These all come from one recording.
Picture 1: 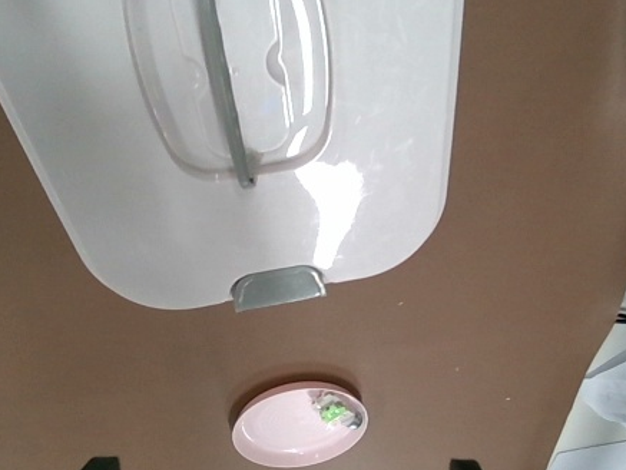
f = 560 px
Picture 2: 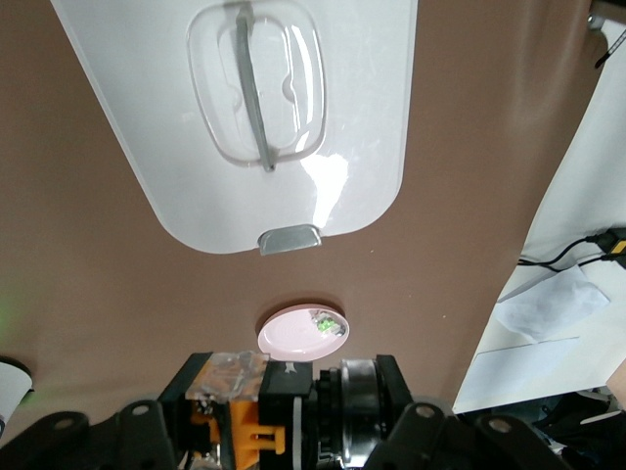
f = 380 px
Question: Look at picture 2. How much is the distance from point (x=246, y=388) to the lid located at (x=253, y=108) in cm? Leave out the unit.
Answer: 22.6

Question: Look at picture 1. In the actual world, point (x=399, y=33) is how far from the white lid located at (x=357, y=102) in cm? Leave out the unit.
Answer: 4.1

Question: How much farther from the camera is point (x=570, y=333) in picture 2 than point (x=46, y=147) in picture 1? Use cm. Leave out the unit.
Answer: 69.2

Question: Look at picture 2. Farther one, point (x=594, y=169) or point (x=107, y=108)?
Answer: point (x=594, y=169)

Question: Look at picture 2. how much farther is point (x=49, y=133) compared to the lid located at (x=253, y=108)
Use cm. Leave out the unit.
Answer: 13.6

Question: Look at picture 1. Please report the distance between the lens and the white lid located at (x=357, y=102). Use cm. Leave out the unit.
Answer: 31.1

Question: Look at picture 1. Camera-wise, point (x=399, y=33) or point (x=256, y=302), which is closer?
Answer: point (x=399, y=33)

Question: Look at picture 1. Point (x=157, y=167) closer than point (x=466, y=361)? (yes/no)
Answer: Yes.

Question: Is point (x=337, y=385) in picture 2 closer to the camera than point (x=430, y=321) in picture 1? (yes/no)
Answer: Yes.

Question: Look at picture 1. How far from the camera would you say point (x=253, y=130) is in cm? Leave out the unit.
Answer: 31.1

